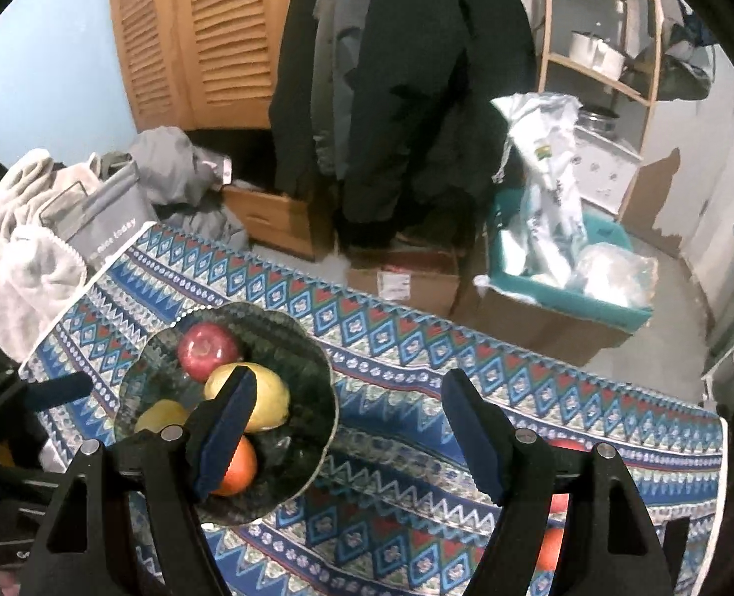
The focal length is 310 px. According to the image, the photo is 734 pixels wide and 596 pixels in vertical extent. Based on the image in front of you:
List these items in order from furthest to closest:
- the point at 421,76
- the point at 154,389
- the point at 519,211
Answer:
the point at 519,211 > the point at 421,76 > the point at 154,389

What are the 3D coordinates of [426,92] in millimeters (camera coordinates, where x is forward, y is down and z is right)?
(391, -314, 97)

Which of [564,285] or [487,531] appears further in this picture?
[564,285]

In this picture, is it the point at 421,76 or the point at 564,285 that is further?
the point at 564,285

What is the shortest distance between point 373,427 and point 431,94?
465 millimetres

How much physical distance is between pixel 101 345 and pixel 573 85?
1238 mm

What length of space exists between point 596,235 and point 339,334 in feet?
2.084

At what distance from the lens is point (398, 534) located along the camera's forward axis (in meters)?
0.201

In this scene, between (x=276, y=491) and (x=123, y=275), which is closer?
(x=276, y=491)

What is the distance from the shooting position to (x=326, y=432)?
0.244 meters

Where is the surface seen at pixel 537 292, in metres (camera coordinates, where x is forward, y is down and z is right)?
(0.438, -0.009, 0.274)

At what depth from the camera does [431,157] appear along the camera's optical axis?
0.543 m

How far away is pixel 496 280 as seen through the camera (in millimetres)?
466

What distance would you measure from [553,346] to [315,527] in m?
0.522

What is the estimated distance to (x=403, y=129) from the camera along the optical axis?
1.452ft

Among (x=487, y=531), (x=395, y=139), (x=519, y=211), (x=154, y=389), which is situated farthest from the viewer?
(x=519, y=211)

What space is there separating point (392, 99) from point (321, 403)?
421 mm

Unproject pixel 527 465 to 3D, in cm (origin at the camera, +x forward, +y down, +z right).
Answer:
(5.5, 3.8, 3.7)

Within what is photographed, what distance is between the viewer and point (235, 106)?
610mm

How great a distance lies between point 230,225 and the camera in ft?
2.849

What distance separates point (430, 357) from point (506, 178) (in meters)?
0.432

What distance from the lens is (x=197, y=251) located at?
42.7cm

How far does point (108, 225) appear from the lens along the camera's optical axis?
1.338 ft
